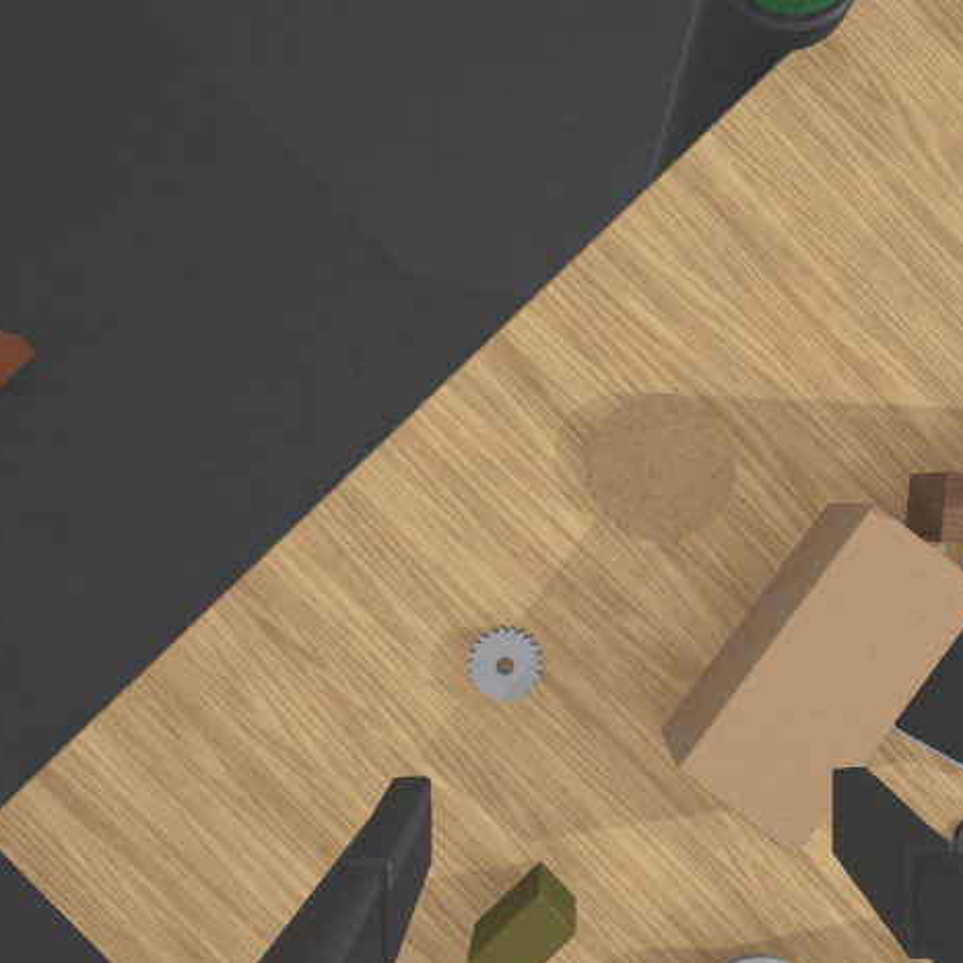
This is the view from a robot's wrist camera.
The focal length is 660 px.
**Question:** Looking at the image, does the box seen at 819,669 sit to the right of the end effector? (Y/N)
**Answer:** Y

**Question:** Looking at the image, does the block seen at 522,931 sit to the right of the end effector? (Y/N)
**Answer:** N

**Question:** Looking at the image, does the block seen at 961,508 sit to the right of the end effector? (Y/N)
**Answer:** Y

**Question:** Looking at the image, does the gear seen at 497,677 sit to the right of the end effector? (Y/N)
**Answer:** N

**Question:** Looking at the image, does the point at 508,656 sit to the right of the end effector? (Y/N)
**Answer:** N

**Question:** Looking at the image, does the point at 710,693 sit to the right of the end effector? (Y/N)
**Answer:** Y

